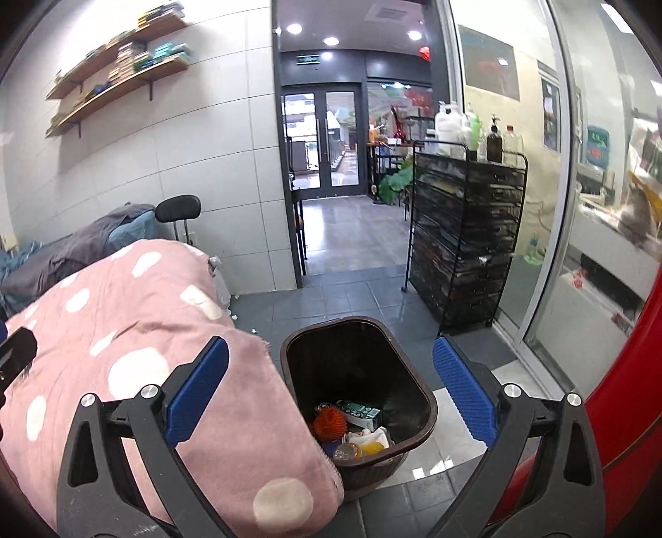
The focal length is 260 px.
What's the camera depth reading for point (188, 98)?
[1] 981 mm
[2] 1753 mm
1

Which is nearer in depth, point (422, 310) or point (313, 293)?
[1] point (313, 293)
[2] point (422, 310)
2

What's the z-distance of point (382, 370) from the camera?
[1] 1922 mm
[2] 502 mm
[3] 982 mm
2

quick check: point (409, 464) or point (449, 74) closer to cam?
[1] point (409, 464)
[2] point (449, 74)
1

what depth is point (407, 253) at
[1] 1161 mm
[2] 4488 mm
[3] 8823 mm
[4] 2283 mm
4

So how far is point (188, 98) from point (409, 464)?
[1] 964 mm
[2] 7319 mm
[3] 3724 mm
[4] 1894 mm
4

